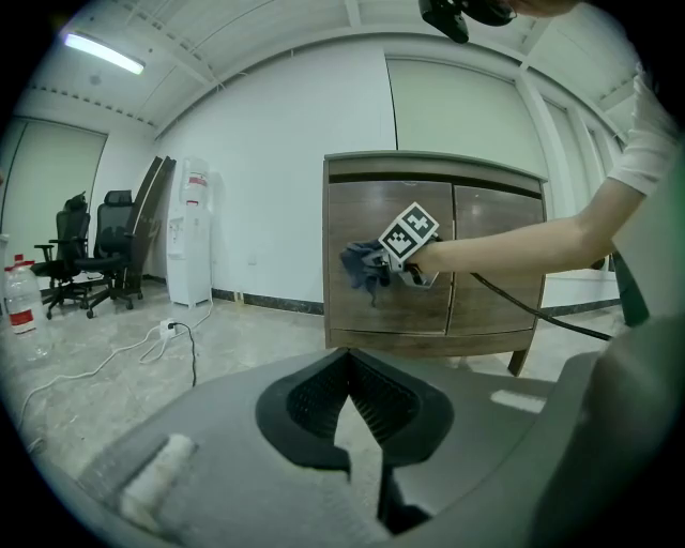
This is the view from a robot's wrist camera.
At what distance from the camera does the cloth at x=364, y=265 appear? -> About 412 millimetres from the camera.
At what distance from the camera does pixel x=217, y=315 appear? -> About 952 millimetres from the camera.
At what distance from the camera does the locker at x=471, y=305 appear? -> About 403 millimetres from the camera.
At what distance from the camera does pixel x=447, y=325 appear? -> About 427 millimetres from the camera.
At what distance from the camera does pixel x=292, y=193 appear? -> About 1031 millimetres from the camera.
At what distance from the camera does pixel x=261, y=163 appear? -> About 1047 millimetres from the camera.
